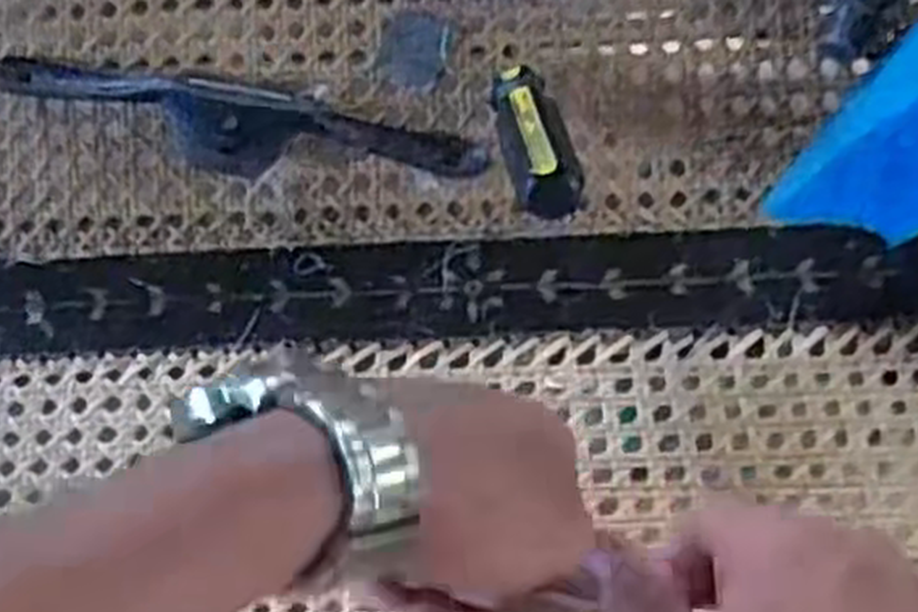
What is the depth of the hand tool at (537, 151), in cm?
41.3
